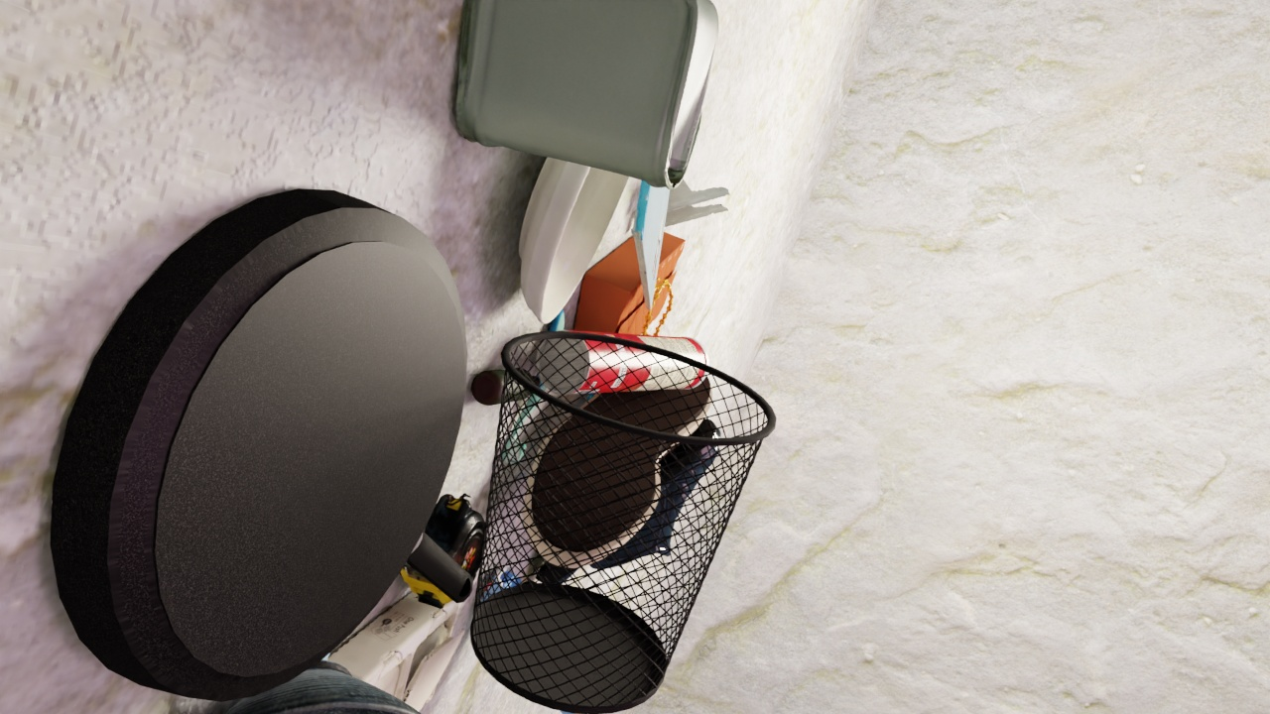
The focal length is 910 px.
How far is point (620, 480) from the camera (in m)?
0.803
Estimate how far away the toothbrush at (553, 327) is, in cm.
75.1
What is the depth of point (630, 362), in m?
0.764
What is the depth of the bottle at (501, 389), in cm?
67.8
